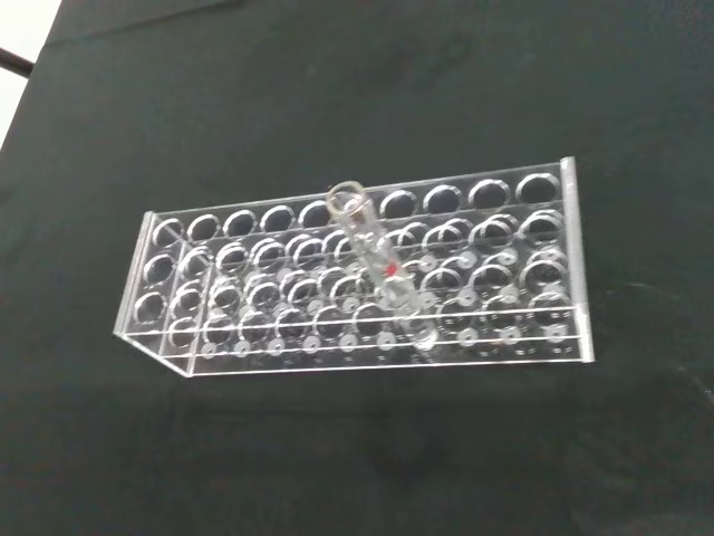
1. Is distance camera to the point at [212, 171] smaller than 0.22 metres? Answer yes or no.
no
2. Give the depth of the point at [261, 455] relative to the camera.
approx. 0.393 metres
3. Checking: how far is the point at [144, 144] from my camera right now?
approx. 0.554 metres
4. Using depth, how far is the point at [261, 455] from the point at [20, 506]?
approx. 0.165 metres
5. please estimate depth for the point at [66, 240]
approx. 0.531 metres
6. The point at [328, 421] — depth?
approx. 0.389 metres
